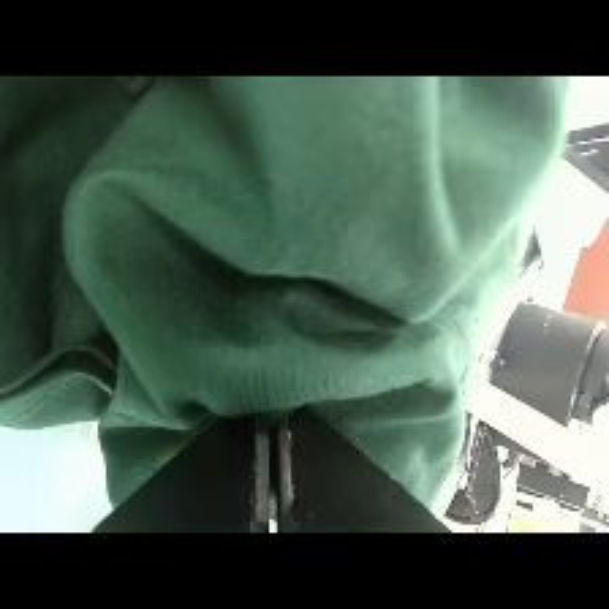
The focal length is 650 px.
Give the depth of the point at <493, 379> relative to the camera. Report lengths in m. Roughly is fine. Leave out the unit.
0.58
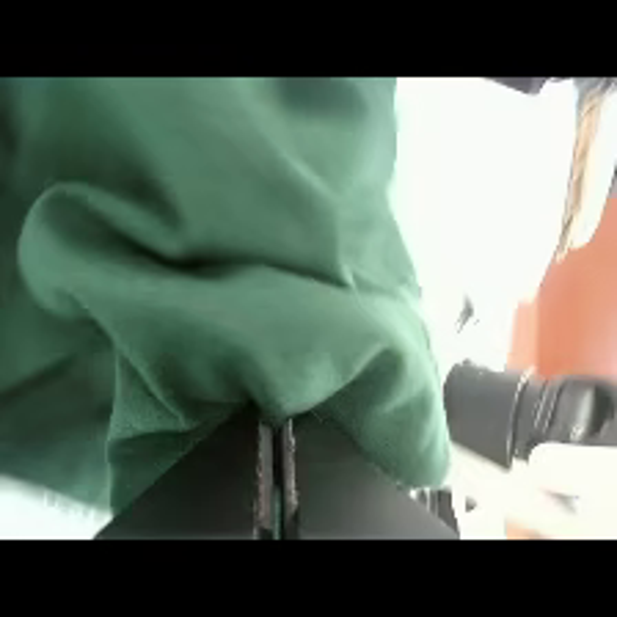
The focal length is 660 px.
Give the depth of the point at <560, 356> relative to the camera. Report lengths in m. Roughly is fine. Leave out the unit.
1.38
